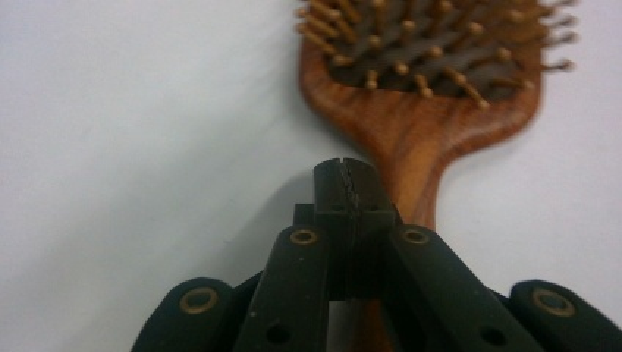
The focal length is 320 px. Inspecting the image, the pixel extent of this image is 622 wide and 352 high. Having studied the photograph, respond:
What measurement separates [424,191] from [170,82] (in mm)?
103

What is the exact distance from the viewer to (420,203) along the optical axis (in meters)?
0.087

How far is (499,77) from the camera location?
0.296 feet

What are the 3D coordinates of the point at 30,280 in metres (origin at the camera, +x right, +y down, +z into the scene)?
(-0.095, 0.035, 0.107)

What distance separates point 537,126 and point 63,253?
175 millimetres

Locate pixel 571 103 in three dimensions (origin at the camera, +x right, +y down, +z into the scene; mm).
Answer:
(98, -27, 119)

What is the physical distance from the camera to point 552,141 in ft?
0.376

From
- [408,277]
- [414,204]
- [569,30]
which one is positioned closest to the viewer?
[408,277]

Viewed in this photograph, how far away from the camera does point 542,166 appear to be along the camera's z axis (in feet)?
0.369

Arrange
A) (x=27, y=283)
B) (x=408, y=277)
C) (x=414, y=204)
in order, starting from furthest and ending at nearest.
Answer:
1. (x=27, y=283)
2. (x=414, y=204)
3. (x=408, y=277)

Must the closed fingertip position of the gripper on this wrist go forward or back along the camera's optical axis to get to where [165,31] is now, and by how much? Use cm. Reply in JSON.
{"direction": "forward", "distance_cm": 1.9}

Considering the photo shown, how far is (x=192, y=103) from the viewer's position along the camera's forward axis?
0.403ft

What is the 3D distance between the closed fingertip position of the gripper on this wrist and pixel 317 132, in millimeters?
25

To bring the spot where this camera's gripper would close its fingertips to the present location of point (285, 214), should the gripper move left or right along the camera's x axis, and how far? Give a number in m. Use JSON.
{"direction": "left", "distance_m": 0.018}

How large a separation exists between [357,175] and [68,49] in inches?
5.24

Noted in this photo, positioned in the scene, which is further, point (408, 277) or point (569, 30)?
point (569, 30)

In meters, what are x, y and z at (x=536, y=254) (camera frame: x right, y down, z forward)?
(0.075, 0.026, 0.105)

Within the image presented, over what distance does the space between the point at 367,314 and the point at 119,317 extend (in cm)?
8.0

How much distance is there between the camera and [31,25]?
13.5 centimetres

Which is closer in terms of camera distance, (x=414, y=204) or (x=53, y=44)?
(x=414, y=204)

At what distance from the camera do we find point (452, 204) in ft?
0.360

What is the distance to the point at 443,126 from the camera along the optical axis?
0.091 meters

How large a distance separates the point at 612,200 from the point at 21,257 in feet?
0.670

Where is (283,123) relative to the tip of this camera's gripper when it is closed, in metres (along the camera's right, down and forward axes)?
(-0.020, -0.027, 0.006)

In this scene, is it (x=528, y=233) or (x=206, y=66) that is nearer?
(x=528, y=233)

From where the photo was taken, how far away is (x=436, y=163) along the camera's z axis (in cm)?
8.9

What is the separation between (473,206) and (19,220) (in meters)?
0.159
